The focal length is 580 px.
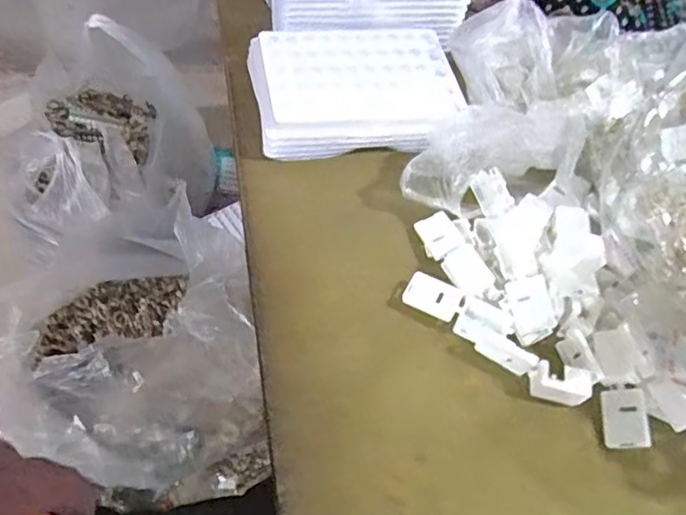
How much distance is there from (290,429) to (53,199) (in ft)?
2.33

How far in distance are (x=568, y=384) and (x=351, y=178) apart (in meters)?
0.17

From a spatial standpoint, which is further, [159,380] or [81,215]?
[81,215]

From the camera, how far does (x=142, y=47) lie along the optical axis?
0.92m

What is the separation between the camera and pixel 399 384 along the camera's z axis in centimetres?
28.1

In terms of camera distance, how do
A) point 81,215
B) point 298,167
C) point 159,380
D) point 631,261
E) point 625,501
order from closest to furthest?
1. point 625,501
2. point 631,261
3. point 298,167
4. point 159,380
5. point 81,215

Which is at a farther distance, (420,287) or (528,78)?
(528,78)

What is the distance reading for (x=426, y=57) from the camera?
37.7 cm

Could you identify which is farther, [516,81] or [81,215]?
[81,215]

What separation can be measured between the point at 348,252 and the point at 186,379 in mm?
489

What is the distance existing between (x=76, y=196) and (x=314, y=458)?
0.69 meters

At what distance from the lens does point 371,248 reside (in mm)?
322

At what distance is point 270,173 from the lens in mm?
344

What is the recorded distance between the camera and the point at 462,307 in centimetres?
29.8

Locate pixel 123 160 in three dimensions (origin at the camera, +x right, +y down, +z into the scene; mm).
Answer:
(-324, -144, 856)

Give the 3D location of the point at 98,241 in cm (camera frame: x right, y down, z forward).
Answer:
(-32.9, -2.1, 77.7)

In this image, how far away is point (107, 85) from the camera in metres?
1.01

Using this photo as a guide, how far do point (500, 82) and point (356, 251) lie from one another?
0.508 feet

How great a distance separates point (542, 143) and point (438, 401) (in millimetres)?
151

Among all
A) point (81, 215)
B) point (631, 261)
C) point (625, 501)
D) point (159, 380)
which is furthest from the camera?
point (81, 215)

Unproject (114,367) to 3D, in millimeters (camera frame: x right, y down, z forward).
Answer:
(-274, 131, 695)

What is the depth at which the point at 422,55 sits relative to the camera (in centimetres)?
37.8

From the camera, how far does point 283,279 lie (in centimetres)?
30.6
